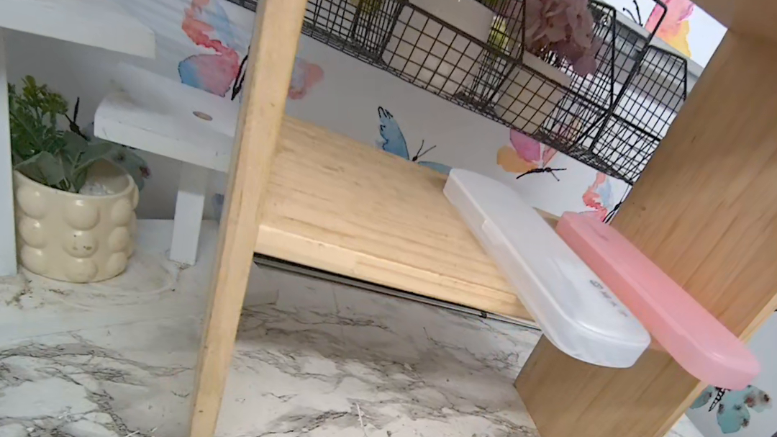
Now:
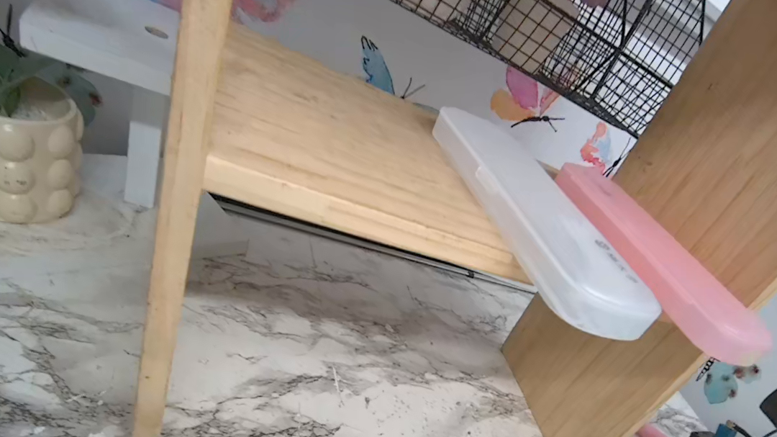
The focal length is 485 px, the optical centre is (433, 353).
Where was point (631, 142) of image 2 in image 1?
[627, 189]
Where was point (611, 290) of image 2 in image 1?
[605, 324]
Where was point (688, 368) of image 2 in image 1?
[688, 396]
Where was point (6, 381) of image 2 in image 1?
[73, 420]
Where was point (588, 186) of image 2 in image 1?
[585, 232]
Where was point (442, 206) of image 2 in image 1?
[453, 256]
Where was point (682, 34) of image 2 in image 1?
[668, 92]
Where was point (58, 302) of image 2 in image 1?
[115, 350]
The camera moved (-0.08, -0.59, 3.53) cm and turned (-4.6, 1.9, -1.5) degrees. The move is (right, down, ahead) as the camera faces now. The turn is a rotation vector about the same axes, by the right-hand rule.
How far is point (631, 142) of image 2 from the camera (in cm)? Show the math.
Match in image 1: (627, 189)
Lens distortion: small, but non-square pixels can throw off triangulation
Depth by eye ≈ 72.4 cm
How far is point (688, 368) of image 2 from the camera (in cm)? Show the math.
Match in image 1: (688, 396)
Lens distortion: small
Corrected for the turn = (688, 396) rotated by (4.6, -1.9, 1.5) degrees = (666, 363)
Disparity in x = 666 - 688 = -22 px
Pixels from centre = 666 - 433 = 233 px
Depth = (focal length × move right - pixels from centre × move ahead) / disparity = (485 × (-0.08) - 233 × 3.53) / (-22) = (-38.8 - 822.49) / (-22) = -861.29 / (-22) = 39.1 cm
